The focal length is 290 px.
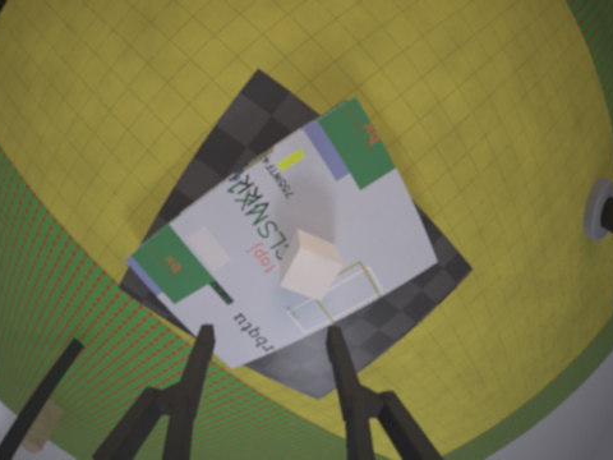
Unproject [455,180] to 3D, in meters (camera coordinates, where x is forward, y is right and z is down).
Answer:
(0.235, 0.137, -0.044)

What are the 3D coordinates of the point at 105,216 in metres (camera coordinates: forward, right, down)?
(0.218, -0.186, -0.013)

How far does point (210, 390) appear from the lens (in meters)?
1.32

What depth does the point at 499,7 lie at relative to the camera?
6.81 inches

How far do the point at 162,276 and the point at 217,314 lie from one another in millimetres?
58

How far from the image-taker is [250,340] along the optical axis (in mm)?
246

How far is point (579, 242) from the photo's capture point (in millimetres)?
284

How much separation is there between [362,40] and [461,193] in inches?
6.27

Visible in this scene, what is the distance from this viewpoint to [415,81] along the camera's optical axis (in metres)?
0.20

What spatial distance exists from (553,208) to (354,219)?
0.27 metres

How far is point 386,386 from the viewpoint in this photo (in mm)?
334

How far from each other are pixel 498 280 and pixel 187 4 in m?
0.41

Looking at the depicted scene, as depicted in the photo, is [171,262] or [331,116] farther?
[171,262]

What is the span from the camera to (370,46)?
0.19 metres

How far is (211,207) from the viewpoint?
0.646 ft

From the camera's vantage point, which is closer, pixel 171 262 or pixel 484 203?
pixel 171 262
